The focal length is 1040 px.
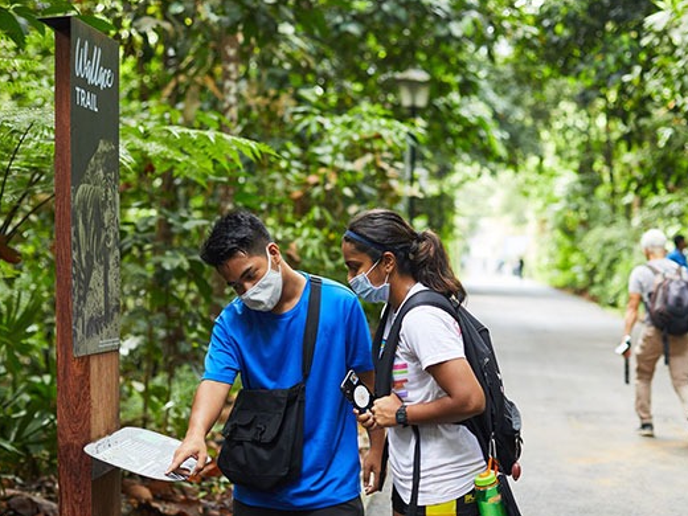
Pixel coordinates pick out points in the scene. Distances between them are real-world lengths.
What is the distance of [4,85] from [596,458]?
18.6 feet

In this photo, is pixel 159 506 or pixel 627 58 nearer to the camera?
pixel 159 506

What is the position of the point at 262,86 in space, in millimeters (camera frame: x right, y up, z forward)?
(-924, 1947, 11809)

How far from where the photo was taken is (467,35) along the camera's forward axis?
1450 cm

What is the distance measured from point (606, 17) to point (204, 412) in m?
16.9

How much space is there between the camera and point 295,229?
33.0 ft

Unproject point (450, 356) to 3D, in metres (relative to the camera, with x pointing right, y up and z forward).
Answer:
(0.36, -0.33, 3.50)

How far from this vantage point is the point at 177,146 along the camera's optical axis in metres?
6.35

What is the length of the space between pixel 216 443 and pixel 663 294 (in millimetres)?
4306

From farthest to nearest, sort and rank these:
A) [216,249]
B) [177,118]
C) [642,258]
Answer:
[642,258]
[177,118]
[216,249]

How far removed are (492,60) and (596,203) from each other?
23.3m

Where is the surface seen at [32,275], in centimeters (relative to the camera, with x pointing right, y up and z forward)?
(-256, -15, 859)

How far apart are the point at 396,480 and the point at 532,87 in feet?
76.7

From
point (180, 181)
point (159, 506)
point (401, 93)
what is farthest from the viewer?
point (401, 93)

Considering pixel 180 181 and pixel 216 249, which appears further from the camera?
pixel 180 181

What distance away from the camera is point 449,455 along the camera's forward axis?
3644mm

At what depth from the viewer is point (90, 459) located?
12.0 feet

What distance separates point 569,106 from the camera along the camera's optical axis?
3584 cm

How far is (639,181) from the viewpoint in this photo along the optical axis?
2244 cm

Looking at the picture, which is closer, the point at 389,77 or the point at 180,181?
the point at 180,181

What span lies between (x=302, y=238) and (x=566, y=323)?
51.3ft

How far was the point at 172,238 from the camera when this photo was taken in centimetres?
889

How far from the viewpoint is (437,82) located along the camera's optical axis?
1564cm
